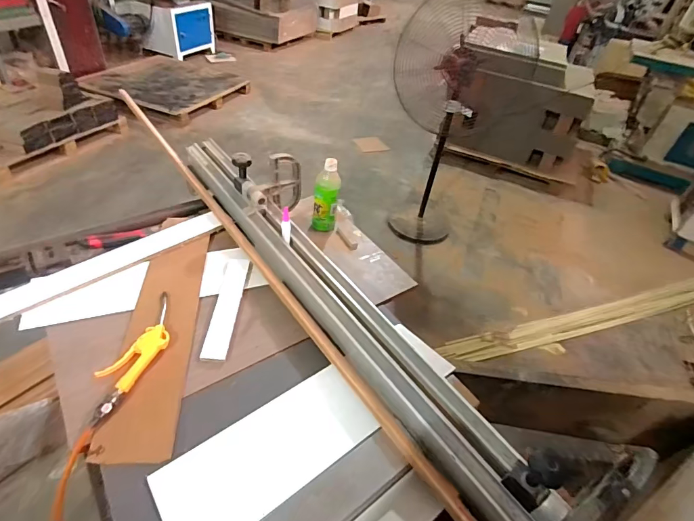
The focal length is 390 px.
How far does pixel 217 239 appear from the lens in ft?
3.26

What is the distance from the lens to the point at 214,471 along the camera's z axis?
0.62m

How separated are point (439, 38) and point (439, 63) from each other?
0.12 meters

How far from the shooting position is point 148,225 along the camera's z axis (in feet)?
3.28

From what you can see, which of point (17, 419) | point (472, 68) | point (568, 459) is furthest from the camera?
point (472, 68)

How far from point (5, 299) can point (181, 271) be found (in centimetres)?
33.2

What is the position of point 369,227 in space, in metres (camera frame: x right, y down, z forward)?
(0.158, -0.235, 2.797)

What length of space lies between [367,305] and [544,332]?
149.5 cm

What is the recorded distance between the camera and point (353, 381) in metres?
0.70

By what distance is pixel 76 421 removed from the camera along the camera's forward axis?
63.8 centimetres

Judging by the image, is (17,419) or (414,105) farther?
(414,105)

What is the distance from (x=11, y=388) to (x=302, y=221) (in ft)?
3.50

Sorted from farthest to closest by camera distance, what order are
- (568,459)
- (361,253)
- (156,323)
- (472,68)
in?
(472,68)
(568,459)
(361,253)
(156,323)

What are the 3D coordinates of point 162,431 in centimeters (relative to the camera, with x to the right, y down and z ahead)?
(-30.5, 28.2, 64.2)

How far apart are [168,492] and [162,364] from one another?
0.22m

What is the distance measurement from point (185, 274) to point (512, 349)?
4.944ft

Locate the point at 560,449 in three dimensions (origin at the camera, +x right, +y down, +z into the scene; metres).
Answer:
(0.818, 0.723, 1.512)

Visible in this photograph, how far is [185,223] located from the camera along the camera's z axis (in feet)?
3.28

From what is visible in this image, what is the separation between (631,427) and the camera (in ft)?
4.78

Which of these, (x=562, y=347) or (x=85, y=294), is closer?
(x=85, y=294)

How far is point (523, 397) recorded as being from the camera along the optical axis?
1.32 meters

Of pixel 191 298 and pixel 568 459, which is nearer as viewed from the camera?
pixel 191 298

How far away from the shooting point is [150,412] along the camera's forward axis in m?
0.66
